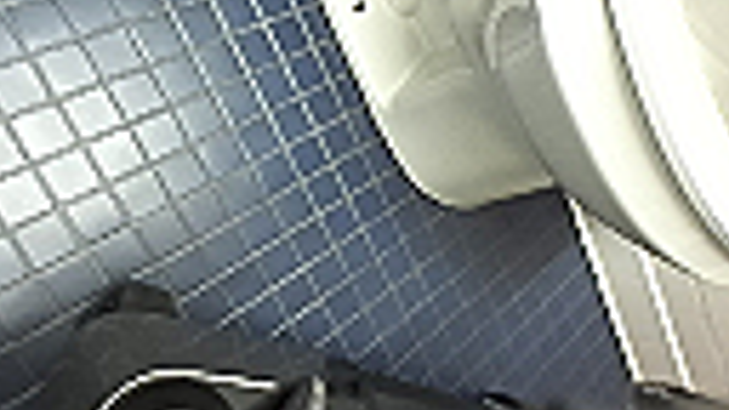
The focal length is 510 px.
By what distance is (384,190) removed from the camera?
2.446ft

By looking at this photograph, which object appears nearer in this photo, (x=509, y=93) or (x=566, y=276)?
(x=509, y=93)

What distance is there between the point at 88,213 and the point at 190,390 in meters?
0.31

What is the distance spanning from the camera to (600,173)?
405 mm

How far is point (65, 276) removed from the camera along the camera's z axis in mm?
561

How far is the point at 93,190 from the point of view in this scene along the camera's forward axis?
57.2 cm

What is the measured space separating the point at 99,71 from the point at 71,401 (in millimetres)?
371

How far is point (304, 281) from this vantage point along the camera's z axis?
684 mm

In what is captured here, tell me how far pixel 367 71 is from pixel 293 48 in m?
0.10

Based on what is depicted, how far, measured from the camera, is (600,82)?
0.38 meters

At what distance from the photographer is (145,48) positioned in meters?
0.59

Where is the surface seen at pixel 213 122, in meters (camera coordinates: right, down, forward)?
(-0.184, -0.101, 0.629)

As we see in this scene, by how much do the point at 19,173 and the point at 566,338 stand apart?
890mm

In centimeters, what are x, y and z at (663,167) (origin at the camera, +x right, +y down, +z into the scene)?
(24.1, -3.0, 39.7)

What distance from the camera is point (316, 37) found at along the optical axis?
2.271ft

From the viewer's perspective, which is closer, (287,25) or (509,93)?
(509,93)

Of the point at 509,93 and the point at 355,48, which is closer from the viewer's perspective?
the point at 509,93
